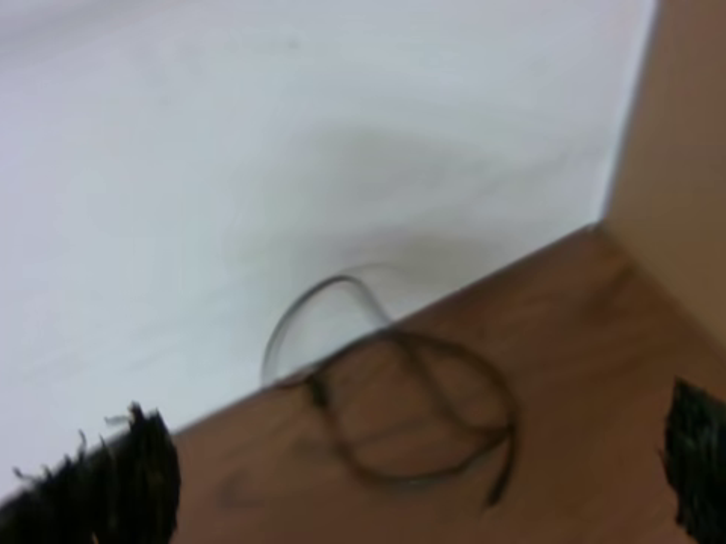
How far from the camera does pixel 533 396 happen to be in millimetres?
440

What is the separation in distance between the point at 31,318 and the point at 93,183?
0.361 ft

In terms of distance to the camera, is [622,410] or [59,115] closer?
[59,115]

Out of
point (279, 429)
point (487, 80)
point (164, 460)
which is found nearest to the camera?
point (164, 460)

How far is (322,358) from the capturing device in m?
0.508

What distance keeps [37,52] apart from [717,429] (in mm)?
288

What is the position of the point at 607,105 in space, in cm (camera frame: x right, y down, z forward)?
(21.7, -14.8, 41.5)

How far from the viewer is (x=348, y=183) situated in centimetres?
36.0

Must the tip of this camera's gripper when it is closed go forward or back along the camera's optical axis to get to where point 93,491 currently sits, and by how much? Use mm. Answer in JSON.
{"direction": "back", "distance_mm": 18}

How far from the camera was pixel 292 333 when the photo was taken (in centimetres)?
45.9

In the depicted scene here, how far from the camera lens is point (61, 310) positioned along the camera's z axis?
337mm

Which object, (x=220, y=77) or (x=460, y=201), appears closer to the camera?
(x=220, y=77)

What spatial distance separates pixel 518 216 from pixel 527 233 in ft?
0.123

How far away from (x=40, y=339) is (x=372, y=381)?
0.890ft

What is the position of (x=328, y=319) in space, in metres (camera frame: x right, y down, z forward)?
(-0.031, 0.045, 0.468)

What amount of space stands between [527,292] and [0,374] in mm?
450

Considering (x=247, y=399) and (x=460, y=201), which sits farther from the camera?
(x=247, y=399)

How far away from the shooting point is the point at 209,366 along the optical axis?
0.443m

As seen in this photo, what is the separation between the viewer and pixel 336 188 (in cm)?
35.9

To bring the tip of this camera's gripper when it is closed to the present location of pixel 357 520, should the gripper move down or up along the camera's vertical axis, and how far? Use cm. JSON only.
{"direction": "down", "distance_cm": 17.3}

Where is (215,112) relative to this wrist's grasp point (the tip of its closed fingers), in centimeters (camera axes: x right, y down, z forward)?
(-9.1, -12.5, 19.0)

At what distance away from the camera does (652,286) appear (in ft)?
1.576

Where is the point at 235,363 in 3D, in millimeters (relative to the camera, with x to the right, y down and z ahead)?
(-114, 82, 454)

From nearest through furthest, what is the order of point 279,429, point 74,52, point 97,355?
1. point 74,52
2. point 97,355
3. point 279,429

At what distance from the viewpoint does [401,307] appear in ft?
1.657

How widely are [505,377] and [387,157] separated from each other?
0.239 m

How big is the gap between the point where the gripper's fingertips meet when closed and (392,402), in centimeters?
38.2
